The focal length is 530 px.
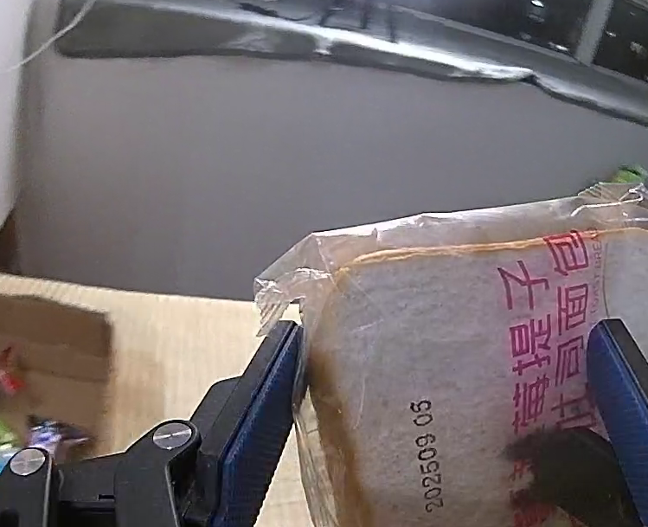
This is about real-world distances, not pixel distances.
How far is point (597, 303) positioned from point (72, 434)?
0.32m

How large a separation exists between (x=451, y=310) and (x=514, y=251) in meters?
0.02

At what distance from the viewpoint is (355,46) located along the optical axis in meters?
0.78

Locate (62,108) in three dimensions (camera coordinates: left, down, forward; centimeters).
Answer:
(42.2, -22.0, 74.2)

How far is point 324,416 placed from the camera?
0.11 metres

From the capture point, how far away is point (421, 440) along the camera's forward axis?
101 mm

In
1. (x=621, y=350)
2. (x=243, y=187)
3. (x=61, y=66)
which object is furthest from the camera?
(x=243, y=187)

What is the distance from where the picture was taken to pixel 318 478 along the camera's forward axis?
0.11 m

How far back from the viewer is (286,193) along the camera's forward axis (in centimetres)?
89.9

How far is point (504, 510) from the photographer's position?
103 millimetres

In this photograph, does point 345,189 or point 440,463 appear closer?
point 440,463

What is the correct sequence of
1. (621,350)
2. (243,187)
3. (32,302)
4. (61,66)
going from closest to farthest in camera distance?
(621,350) < (32,302) < (61,66) < (243,187)

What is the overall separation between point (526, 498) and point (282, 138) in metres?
0.79

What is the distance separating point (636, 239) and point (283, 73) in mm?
743

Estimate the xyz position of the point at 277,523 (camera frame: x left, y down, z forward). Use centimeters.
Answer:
(3.7, 16.4, 31.2)

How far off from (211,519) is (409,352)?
0.05 metres

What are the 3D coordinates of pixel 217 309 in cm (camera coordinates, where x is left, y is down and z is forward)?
(9.7, 4.2, 47.6)

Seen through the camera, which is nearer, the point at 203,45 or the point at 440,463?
the point at 440,463

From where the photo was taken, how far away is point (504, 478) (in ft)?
0.34

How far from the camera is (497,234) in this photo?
0.11m

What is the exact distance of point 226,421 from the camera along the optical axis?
8.8cm

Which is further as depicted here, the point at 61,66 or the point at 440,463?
the point at 61,66

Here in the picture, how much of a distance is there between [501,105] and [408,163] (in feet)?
0.66
